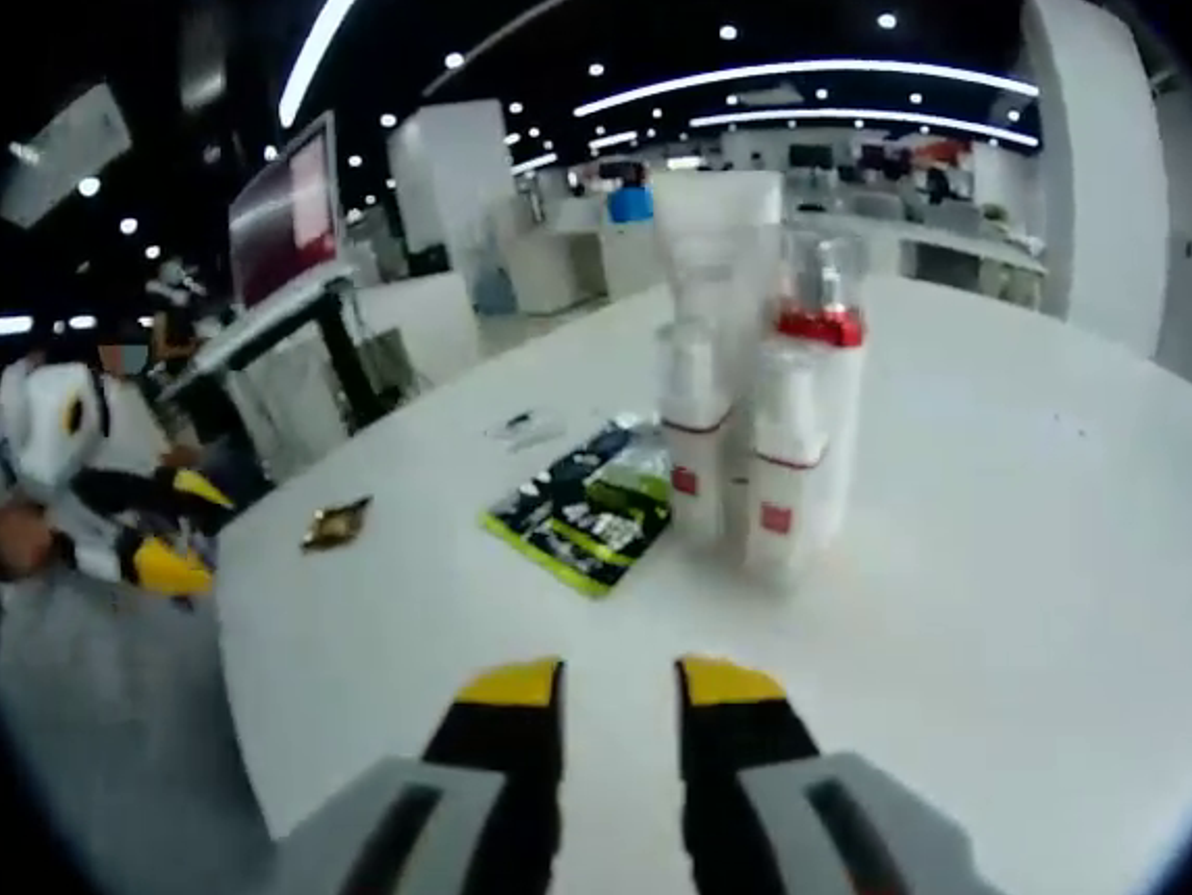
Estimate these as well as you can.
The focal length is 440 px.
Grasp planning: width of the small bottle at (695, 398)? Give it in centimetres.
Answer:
Just about 2.7 centimeters.
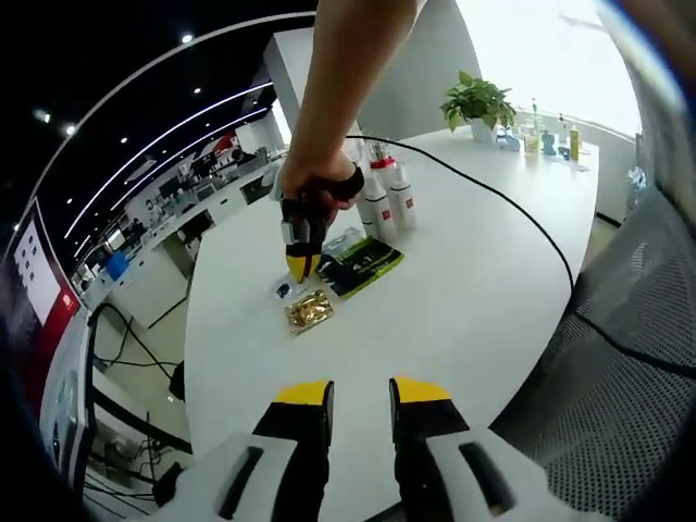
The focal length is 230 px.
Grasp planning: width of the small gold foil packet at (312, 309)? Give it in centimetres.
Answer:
Just about 6.2 centimeters.
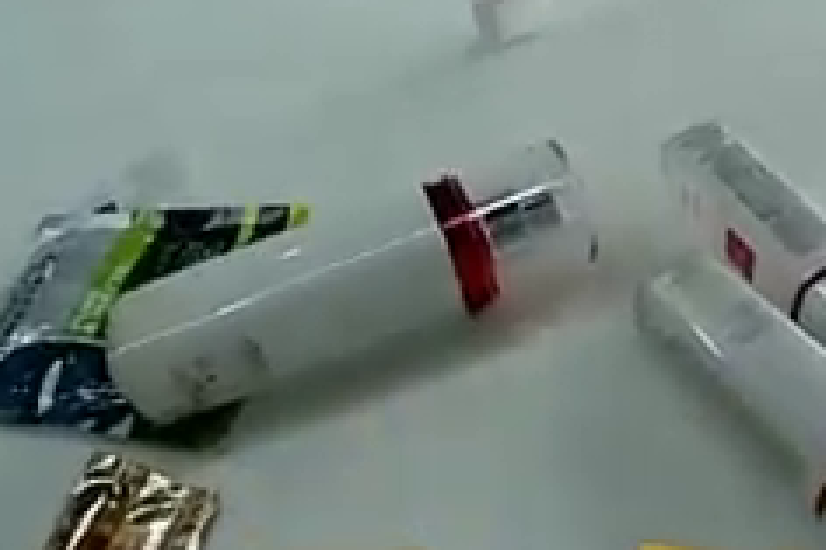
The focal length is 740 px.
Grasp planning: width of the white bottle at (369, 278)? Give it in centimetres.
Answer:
Just about 5.0 centimeters.
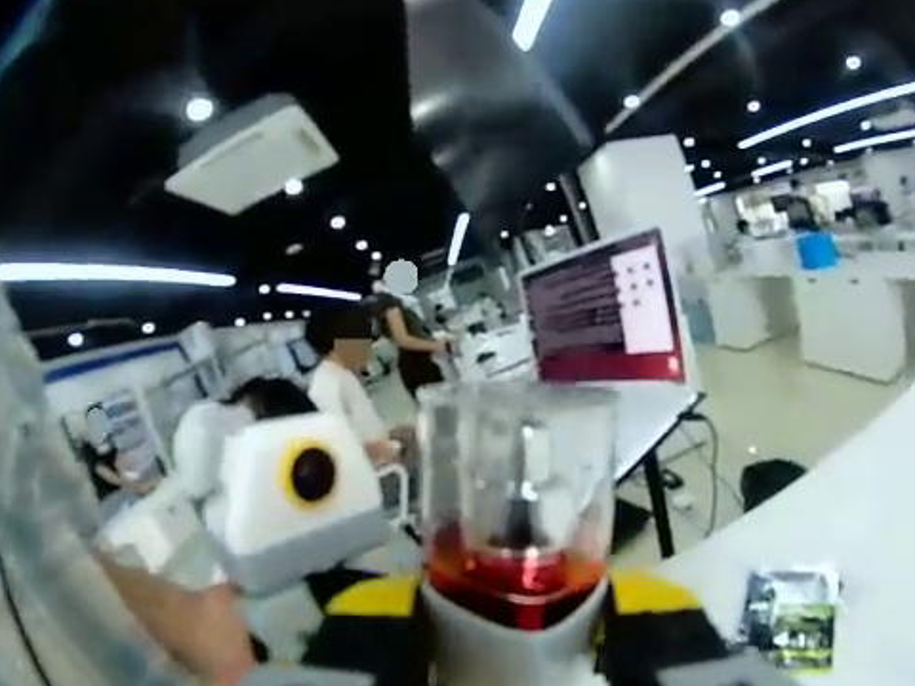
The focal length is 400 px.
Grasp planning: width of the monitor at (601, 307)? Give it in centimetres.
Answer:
Just about 21.5 centimeters.
